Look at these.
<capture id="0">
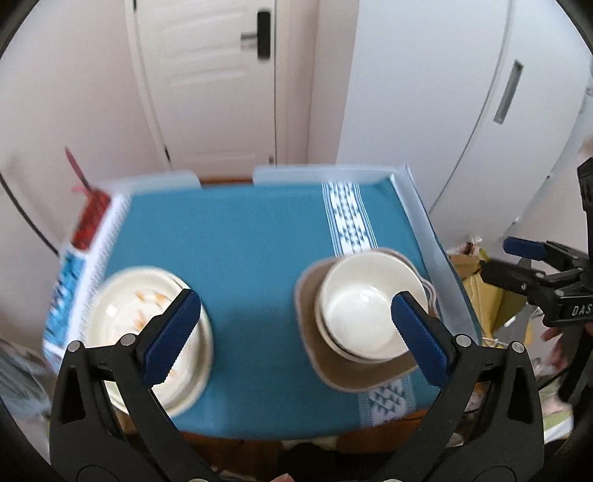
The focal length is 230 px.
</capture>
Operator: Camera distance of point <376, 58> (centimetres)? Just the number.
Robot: 31.4
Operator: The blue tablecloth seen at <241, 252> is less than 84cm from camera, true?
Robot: yes
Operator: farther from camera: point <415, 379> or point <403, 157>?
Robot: point <403, 157>
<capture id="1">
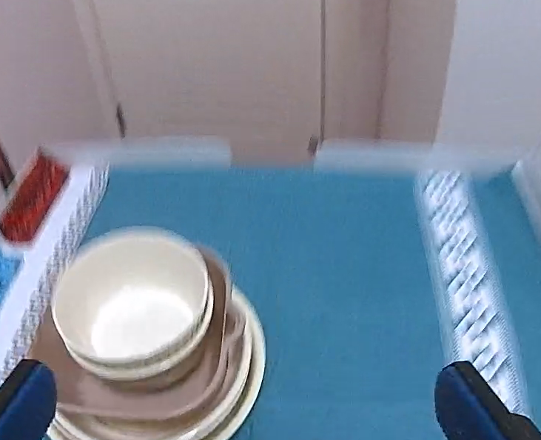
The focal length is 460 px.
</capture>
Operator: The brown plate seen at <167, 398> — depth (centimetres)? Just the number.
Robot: 25.0
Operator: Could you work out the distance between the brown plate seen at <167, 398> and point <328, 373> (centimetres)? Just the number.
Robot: 14.8
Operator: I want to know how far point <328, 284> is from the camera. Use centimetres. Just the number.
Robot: 41.5
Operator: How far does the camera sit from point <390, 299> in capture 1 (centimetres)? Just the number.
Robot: 39.9
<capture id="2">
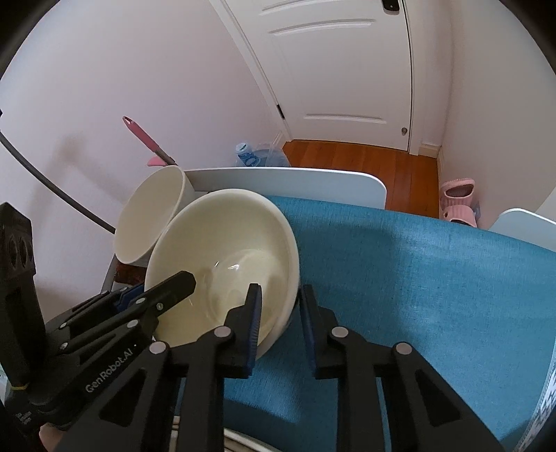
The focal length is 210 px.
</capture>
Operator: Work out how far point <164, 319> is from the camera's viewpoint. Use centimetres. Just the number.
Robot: 12.2
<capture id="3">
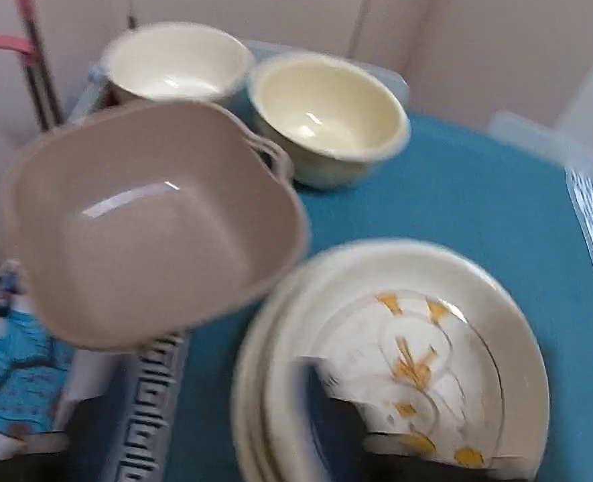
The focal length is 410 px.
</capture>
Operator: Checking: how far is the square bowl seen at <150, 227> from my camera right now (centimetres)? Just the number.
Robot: 27.5
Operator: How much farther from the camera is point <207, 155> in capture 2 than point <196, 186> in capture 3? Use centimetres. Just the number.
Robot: 58.5
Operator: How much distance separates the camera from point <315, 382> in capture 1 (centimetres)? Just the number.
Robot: 34.6
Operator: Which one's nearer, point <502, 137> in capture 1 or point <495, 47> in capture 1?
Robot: point <495, 47> in capture 1
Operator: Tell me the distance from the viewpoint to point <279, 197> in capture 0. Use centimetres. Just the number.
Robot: 42.6
